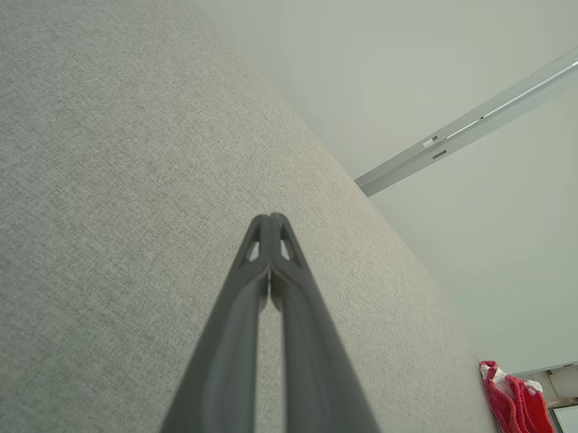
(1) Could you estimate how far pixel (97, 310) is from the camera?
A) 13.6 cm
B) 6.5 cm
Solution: A
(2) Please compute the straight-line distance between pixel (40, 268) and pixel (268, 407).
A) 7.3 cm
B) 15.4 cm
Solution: B
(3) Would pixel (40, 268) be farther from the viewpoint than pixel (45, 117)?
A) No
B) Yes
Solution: A
